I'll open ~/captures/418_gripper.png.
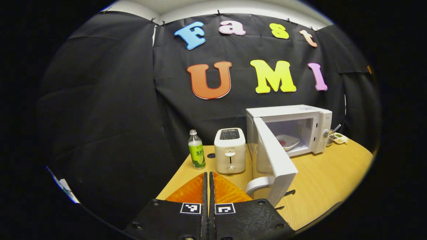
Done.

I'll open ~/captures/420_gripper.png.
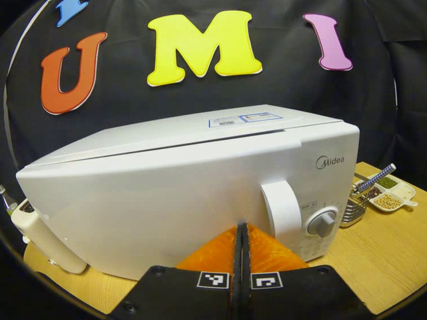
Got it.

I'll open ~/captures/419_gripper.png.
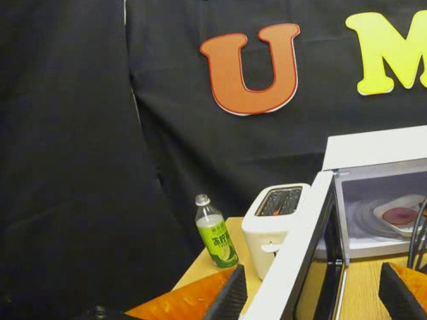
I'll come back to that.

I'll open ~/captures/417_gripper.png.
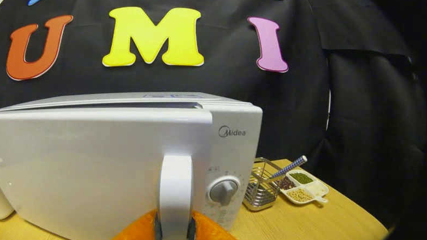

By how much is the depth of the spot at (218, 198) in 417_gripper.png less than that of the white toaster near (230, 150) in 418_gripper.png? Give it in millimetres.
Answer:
189 mm
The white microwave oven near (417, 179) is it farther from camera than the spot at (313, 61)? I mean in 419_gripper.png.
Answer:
no
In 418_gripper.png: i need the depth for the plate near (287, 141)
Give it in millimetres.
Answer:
approximately 495 mm
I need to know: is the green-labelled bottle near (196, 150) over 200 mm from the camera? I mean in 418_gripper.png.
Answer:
yes
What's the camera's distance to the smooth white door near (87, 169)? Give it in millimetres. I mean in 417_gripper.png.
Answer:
approximately 100 mm
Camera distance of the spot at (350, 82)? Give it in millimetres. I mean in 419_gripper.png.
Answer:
approximately 667 mm
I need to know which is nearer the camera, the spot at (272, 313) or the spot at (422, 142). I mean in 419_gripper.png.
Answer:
the spot at (272, 313)
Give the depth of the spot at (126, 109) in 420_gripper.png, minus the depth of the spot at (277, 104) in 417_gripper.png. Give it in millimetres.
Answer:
-220 mm
